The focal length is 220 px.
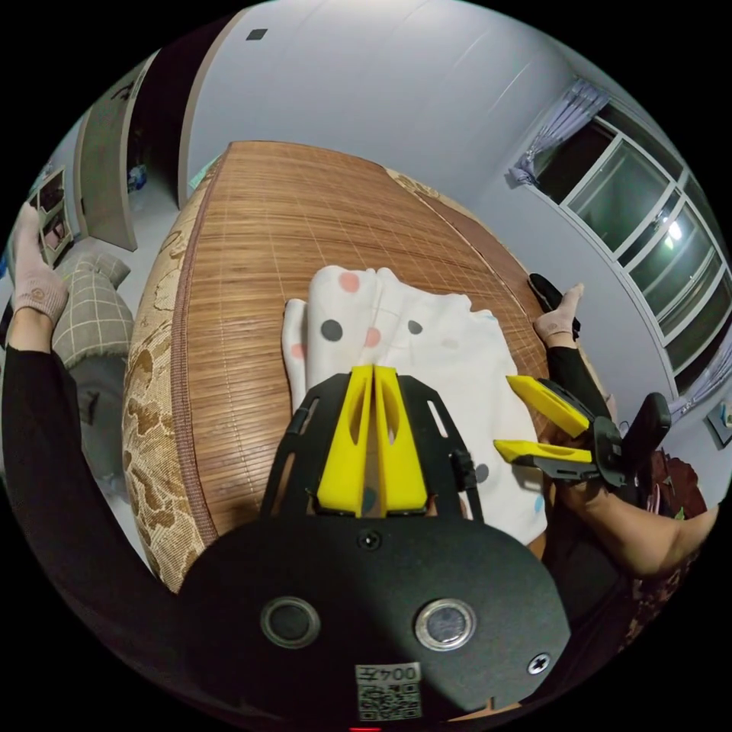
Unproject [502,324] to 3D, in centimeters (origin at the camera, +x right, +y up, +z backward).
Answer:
(36.7, 13.2, -51.1)

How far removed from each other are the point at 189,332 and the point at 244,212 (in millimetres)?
298

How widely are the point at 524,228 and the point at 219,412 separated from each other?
122.09 inches

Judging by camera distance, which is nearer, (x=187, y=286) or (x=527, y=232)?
(x=187, y=286)

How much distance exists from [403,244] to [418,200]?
2.265 feet

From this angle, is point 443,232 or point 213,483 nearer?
point 213,483

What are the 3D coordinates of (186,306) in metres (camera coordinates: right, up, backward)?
(-0.208, 0.076, -0.188)

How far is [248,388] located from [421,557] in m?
0.194

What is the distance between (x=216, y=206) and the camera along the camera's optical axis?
0.931 ft

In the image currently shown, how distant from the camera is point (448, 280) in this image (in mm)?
481

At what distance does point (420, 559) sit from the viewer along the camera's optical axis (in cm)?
4.2

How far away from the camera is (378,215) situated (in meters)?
0.521

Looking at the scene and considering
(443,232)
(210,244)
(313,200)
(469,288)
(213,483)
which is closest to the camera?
(213,483)

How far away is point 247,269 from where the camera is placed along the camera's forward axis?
0.248 metres

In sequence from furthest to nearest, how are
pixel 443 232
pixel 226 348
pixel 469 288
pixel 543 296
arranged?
pixel 543 296, pixel 443 232, pixel 469 288, pixel 226 348

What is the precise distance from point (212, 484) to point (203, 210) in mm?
462

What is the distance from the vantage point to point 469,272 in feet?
1.907

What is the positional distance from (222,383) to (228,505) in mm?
109

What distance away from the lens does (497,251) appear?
3.388ft

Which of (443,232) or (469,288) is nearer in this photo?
(469,288)

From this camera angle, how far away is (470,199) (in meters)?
2.114

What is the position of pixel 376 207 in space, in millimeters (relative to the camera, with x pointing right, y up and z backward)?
(26, 515, -554)

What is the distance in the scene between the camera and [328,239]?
0.358m
